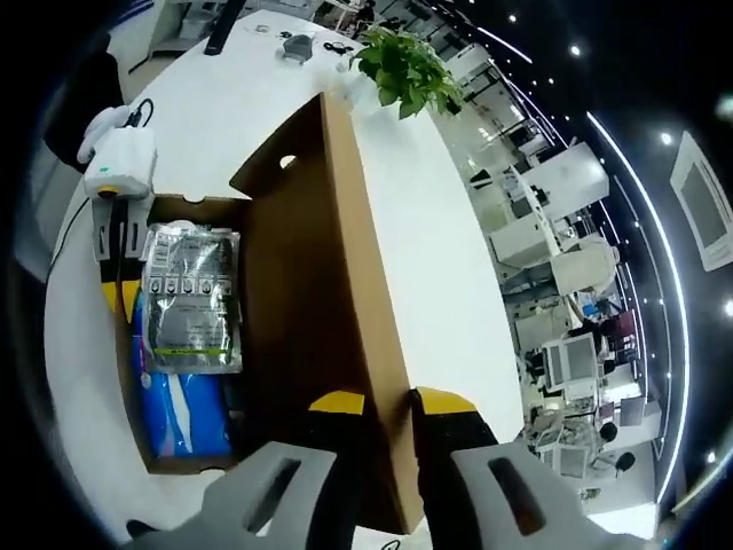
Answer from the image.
Prompt: What is the depth value of pixel (189, 350) (centimeters)? Round it.
Response: Approx. 17 cm

Prompt: Pixel (403, 146) and pixel (572, 346): how much farther off is the second one (centimeters)? Round it.
Response: Approx. 94 cm

Prompt: Give the 3D distance separating pixel (243, 238) and pixel (189, 350). (in centimeters) Round it.
Response: Approx. 14 cm

Prompt: Distance from camera to pixel (243, 238): does it exceed 51 cm?
Response: No

Prompt: What depth would a depth sensor at the camera report for pixel (580, 198) (centimeters)? Round it.
Response: Approx. 387 cm

Prompt: how far away is pixel (469, 116) from the camera in this shot
(in centimeters) Round it.
Response: Approx. 477 cm

Prompt: Estimate the camera's range to pixel (518, 207). (in centimeters) Round it.
Response: Approx. 406 cm

Prompt: For the log: distance between pixel (403, 146) and pixel (580, 198) (centimeters)? Round it.
Response: Approx. 550 cm

